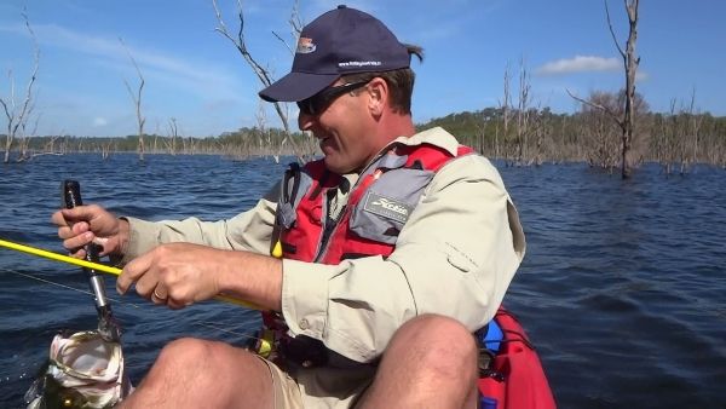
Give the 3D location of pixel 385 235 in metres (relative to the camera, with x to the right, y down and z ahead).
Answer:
(0.08, 0.11, 2.02)

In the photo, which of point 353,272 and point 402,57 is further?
point 402,57

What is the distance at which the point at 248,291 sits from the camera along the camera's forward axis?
1656 millimetres

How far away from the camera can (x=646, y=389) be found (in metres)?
3.77

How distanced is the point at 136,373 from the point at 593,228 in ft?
30.8

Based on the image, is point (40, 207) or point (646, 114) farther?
point (646, 114)

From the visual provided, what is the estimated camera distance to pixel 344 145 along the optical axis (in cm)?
248

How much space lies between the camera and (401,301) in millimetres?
1619

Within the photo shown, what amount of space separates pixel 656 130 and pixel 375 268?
5393 cm

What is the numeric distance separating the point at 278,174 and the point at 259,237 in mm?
30096

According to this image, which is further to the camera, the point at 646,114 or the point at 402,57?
the point at 646,114

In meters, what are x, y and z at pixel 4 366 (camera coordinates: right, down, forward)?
(-2.50, 1.13, 3.99)

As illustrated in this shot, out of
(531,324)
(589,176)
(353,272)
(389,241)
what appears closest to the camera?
(353,272)

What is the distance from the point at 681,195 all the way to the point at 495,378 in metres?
19.7

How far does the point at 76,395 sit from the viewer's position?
2092mm

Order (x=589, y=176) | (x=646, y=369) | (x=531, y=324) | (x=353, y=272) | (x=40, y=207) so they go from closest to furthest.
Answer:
1. (x=353, y=272)
2. (x=646, y=369)
3. (x=531, y=324)
4. (x=40, y=207)
5. (x=589, y=176)

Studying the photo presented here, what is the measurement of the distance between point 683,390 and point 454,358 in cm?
307

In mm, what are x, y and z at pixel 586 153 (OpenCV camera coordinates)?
(17641, -4064, 45188)

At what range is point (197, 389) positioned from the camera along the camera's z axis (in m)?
1.67

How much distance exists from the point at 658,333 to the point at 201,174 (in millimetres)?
27471

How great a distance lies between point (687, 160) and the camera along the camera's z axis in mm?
38562

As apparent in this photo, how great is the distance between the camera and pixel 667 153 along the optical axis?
33625mm

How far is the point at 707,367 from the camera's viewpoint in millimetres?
4141
